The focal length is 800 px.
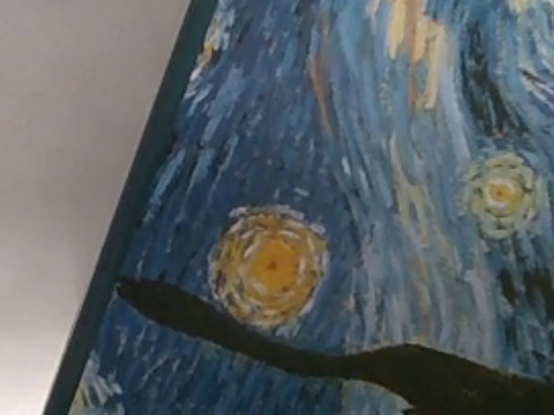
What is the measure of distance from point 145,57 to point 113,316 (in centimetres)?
8.1

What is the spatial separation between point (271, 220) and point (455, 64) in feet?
0.088

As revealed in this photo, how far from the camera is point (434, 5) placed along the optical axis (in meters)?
0.090

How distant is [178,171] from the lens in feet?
0.289

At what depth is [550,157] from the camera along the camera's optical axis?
0.308 feet

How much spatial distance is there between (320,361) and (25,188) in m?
0.086

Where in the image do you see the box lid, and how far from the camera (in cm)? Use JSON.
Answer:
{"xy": [504, 133], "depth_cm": 9.3}

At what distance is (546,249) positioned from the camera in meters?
0.095

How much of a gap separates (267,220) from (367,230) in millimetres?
11

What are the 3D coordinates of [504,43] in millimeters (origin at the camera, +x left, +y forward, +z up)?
(-25, 92, 18)

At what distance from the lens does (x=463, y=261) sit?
9.3cm

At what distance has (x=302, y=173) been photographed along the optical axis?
0.294 ft

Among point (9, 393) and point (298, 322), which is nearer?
point (298, 322)

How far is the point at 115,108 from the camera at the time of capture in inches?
6.17

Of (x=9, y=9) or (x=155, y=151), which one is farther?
(x=9, y=9)

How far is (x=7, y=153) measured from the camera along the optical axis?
0.153m

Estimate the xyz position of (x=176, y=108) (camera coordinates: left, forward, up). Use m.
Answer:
(0.011, 0.088, 0.011)
